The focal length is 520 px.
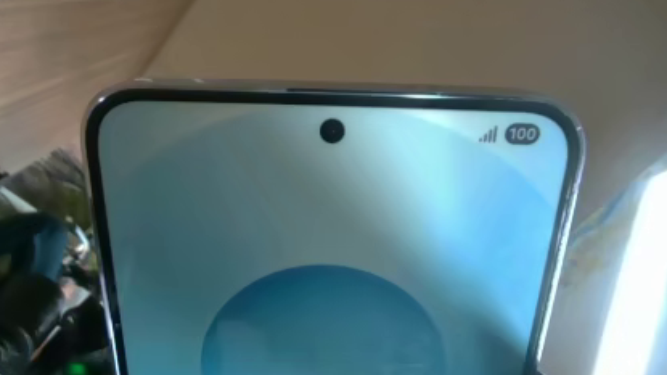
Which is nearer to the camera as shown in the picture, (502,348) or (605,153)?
(502,348)

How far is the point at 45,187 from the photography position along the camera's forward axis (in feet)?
6.71

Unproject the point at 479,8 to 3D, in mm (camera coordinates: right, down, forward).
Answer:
(223, -271, 814)

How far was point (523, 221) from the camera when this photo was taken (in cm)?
8.2

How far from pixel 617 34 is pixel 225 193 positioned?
87.7 centimetres

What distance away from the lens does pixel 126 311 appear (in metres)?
0.09

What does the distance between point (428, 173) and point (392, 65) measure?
2.627 ft

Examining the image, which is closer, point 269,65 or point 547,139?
point 547,139

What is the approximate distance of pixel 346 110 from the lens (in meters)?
0.08

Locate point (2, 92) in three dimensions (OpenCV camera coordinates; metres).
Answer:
(-0.287, -0.082, 0.446)

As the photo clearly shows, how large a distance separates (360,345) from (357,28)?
80.1 cm

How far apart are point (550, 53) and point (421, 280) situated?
0.83 m

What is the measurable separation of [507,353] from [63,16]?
481mm

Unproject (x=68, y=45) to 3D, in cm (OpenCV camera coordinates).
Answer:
(-25.9, -13.8, 50.7)

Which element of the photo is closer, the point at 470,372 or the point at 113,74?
the point at 470,372

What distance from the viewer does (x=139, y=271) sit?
8.5 cm

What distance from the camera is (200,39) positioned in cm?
87.0

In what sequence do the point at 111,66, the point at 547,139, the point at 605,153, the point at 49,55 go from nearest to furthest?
1. the point at 547,139
2. the point at 49,55
3. the point at 111,66
4. the point at 605,153

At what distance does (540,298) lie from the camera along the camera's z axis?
86 millimetres

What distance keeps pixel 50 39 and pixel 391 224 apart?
0.47m

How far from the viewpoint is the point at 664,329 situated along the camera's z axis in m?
2.29

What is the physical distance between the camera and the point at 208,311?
0.285 feet

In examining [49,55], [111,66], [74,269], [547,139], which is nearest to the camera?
[547,139]
